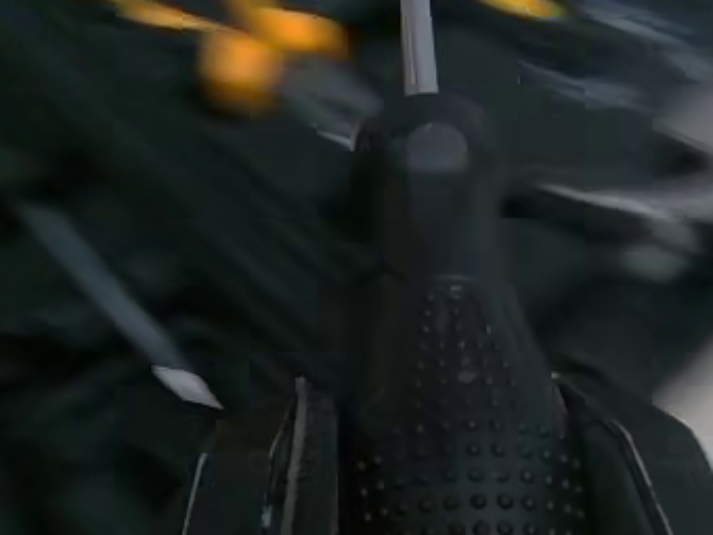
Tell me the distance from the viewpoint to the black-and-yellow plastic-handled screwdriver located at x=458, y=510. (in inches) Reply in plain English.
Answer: From the viewpoint of this photo, the black-and-yellow plastic-handled screwdriver located at x=458, y=510 is 2.7 in away.
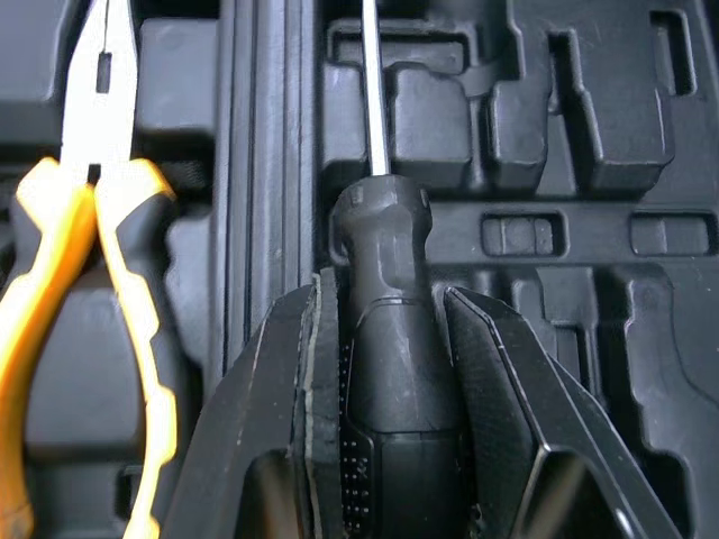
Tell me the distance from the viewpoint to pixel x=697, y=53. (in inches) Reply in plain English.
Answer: From the viewpoint of this photo, pixel x=697, y=53 is 4.9 in away.
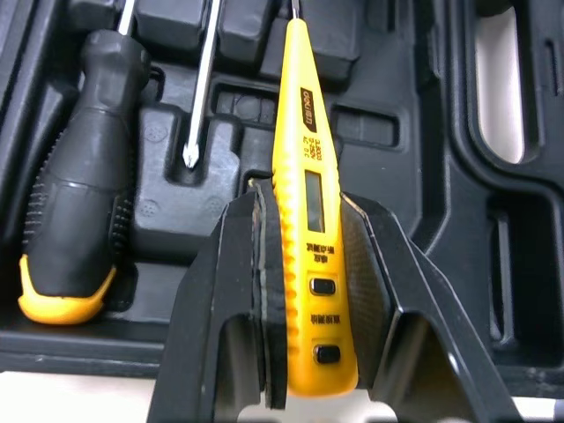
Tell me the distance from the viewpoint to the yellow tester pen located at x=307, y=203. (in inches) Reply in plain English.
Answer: From the viewpoint of this photo, the yellow tester pen located at x=307, y=203 is 3.4 in away.
